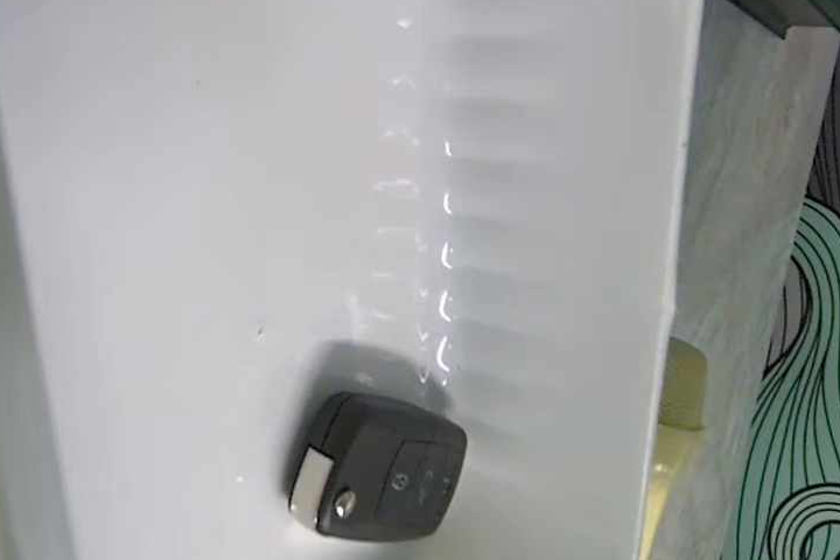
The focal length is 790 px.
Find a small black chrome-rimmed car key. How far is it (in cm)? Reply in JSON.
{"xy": [380, 470], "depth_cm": 19.6}
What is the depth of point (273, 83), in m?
0.156
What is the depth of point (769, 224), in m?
0.569
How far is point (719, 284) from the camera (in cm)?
48.8
